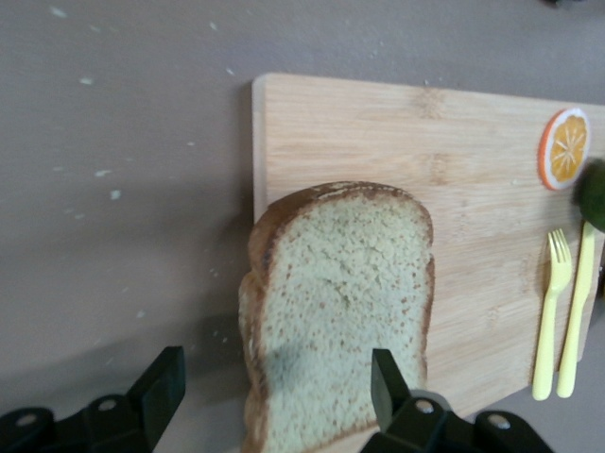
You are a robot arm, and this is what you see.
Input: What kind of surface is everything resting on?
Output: Everything rests on a plain grey surface scattered with small pale specks.
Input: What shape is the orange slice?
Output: round and flat
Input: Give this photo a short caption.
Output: Robot gripper over a bread slice
Input: how much further back is point (463, 183) compared to point (289, 118)
Output: Around 5.9 centimetres
